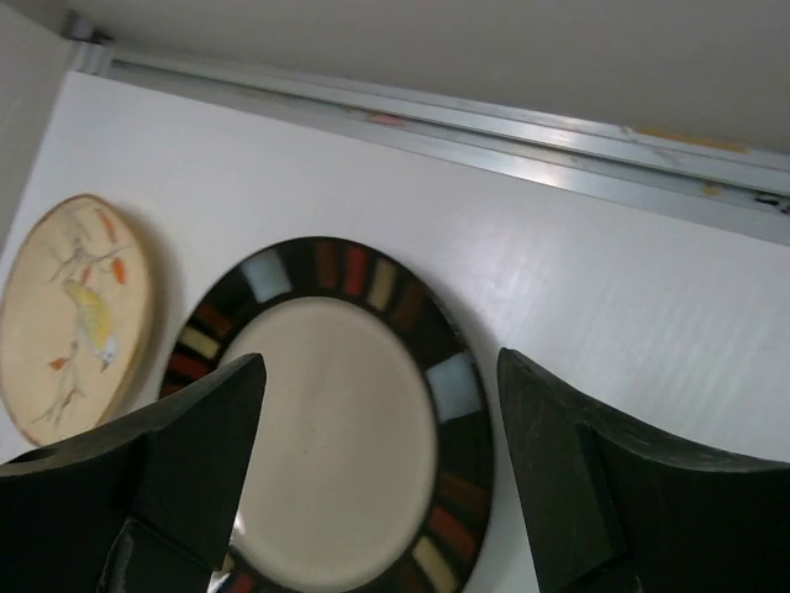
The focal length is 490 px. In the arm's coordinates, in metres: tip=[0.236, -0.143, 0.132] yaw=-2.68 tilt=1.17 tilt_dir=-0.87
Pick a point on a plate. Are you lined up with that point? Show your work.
Plate: pixel (365, 497)
Where the gripper would land if lowered straight down: (476, 378)
Offset right in the picture ≈ -0.073 m
Offset up in the picture ≈ -0.059 m
Picture right, in the arm's axes = (cos(yaw), sin(yaw)) = (cos(-2.68), sin(-2.68)) = (-0.895, -0.445)
Picture up, in the arm's axes = (-sin(yaw), cos(yaw)) = (0.445, -0.895)
Move = offset right · picture right + offset up · picture up = -0.073 · (-0.895, -0.445) + (-0.059) · (0.445, -0.895) = (0.039, 0.085) m
Goal = tip + move = (0.236, -0.143) + (0.039, 0.085) = (0.275, -0.058) m
Length of the move = √(0.039² + 0.085²) = 0.094 m
Lined up (within 0.02 m)? 0.094 ≥ 0.02, so no
